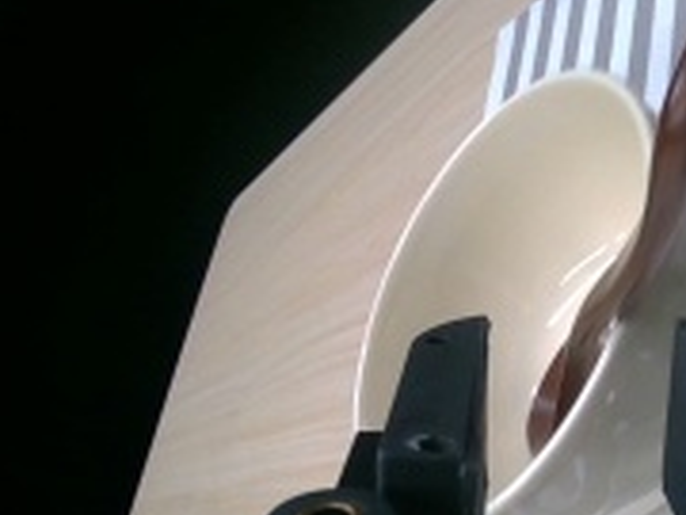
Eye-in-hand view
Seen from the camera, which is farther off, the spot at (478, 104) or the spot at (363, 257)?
the spot at (363, 257)
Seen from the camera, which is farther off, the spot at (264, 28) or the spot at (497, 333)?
the spot at (264, 28)
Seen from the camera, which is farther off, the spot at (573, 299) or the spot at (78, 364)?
the spot at (78, 364)
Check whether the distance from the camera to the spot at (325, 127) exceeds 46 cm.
yes
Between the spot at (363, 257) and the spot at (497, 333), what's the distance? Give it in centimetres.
23.8 cm
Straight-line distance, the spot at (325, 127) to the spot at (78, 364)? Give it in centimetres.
80.7 cm
